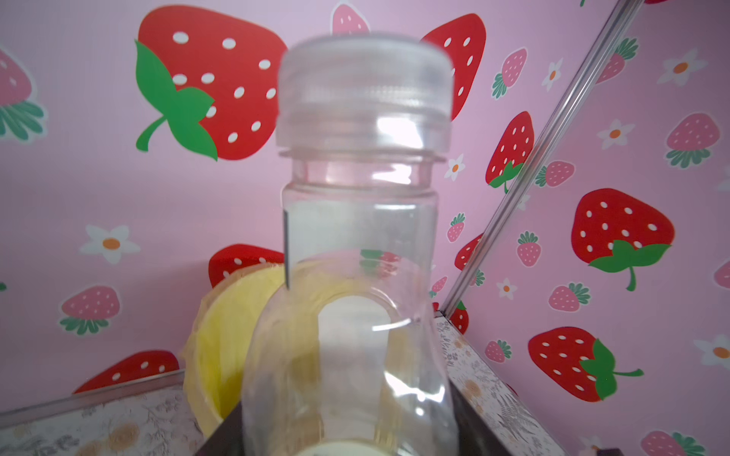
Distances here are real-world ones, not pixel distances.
Can you estimate how far pixel (616,380) is from pixel (76,300)?
About 107.8 cm, straight-line.
What's the camera's distance to pixel (76,300)?
Estimated at 38.2 cm.
What is the Euclidean distance between pixel (648,120) and pixel (150,140)?
Best guess: 93.2 cm.
